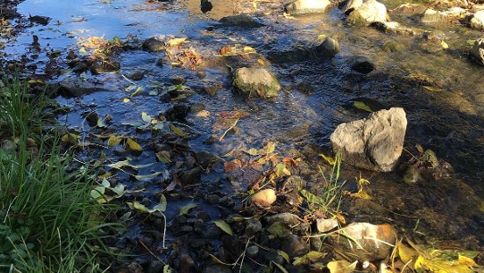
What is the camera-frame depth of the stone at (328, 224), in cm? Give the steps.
Opposite edges: (315, 226), (339, 224)
True size parallel to the image plane ≈ 12.9 cm
Size in pixels = √((339 - 315)² + (226 - 224)²) = 24 px
Focal length ≈ 500 px
Depth = focal length × true size / size in pixels = 500 × 12.9 / 24 = 268.8 cm
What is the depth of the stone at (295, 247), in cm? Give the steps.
Opposite edges: (281, 246), (309, 246)
True size parallel to the image plane ≈ 14.4 cm
Size in pixels = 309 - 281 = 28 px
Depth = focal length × true size / size in pixels = 500 × 14.4 / 28 = 257.1 cm
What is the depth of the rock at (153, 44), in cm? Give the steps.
Opposite edges: (141, 46), (165, 46)
True size parallel to the image plane ≈ 25.7 cm
Size in pixels = 165 - 141 = 24 px
Depth = focal length × true size / size in pixels = 500 × 25.7 / 24 = 535.4 cm
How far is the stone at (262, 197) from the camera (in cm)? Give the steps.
Opposite edges: (251, 197), (277, 197)
True size parallel to the image plane ≈ 15.2 cm
Size in pixels = 277 - 251 = 26 px
Depth = focal length × true size / size in pixels = 500 × 15.2 / 26 = 292.3 cm
